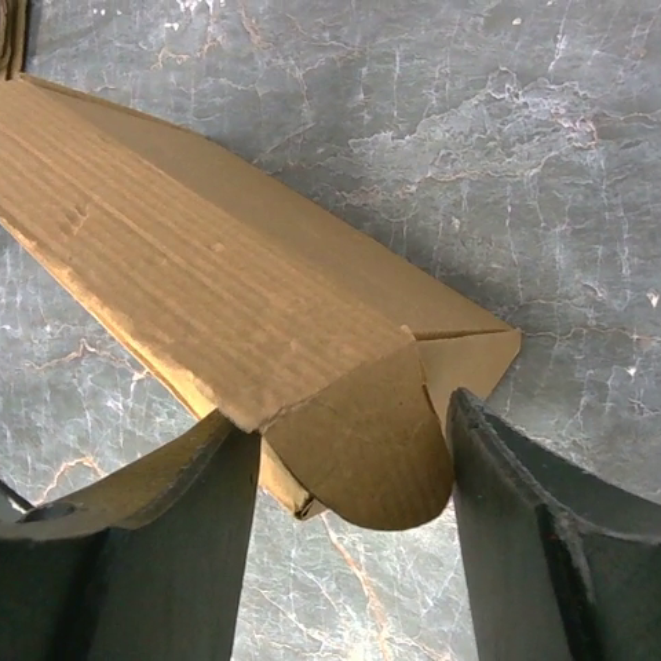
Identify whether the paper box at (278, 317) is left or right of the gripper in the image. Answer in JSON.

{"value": "left"}

